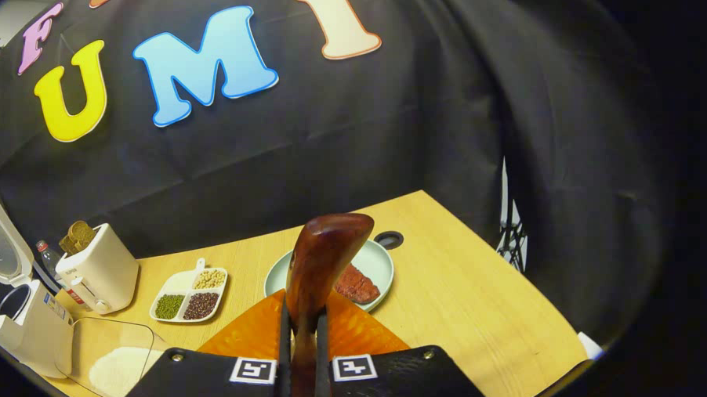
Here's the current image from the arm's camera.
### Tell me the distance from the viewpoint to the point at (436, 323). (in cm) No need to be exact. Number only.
28

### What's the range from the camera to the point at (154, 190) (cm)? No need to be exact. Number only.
51

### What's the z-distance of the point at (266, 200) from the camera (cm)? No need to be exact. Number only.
62

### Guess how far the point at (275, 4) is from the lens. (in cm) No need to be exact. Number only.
43

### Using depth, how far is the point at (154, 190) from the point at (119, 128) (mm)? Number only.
225

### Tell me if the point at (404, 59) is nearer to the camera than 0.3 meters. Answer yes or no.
No.

